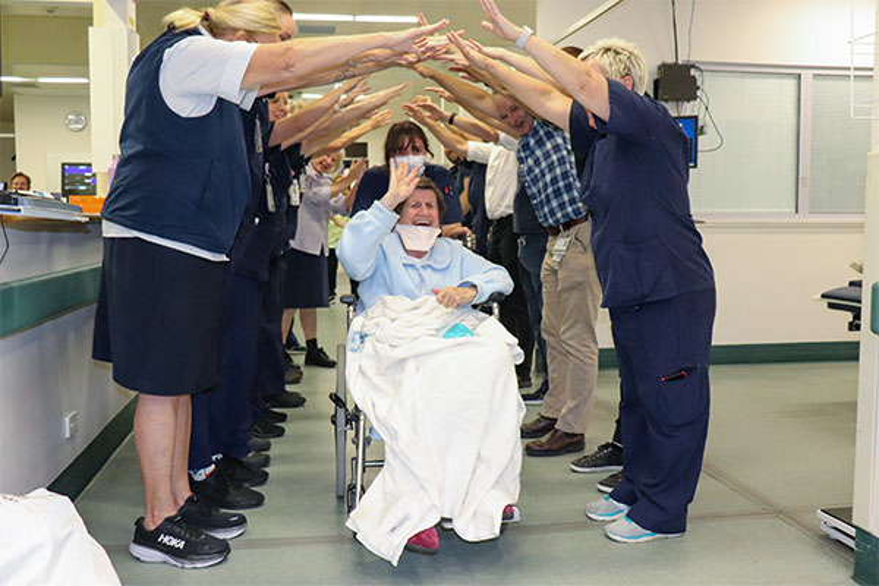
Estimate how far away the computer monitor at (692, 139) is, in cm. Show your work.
Edges: (687, 115), (689, 168)
Physical size: about 38.0 cm
Size in pixels = sqrt((689 - 687)^2 + (168 - 115)^2) = 53 px
Focal length: about 780 px
Distance = focal length * physical size / size in pixels = 780 * 38.0 / 53 = 559.2 cm
